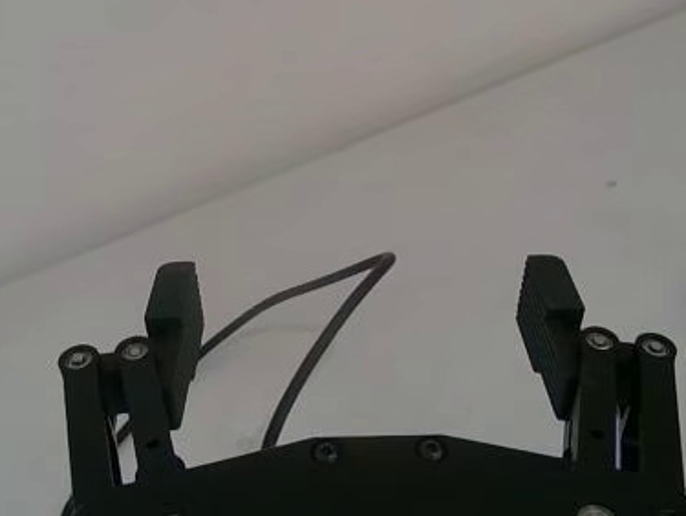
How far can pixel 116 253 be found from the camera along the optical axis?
53.1cm

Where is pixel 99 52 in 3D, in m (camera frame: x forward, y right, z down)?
(0.460, -0.158, -0.133)

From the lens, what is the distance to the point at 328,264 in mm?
469

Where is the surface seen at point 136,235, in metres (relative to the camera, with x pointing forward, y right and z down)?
(0.543, -0.156, -0.018)

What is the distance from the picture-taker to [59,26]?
44.0 cm

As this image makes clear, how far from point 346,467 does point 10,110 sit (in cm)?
43.4

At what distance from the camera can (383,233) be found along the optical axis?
48.2cm

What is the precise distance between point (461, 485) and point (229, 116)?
45.5cm

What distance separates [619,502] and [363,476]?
0.124 feet

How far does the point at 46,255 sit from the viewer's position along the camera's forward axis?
0.52 metres

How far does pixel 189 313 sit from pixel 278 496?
2.61 inches

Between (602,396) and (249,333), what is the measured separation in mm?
313

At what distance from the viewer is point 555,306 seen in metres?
0.16

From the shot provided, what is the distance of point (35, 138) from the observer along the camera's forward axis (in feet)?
1.58

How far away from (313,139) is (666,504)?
48.8 centimetres

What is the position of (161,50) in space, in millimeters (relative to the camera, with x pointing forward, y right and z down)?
(475, -121, -139)

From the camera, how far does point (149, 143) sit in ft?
1.70

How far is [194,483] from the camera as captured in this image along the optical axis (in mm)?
110
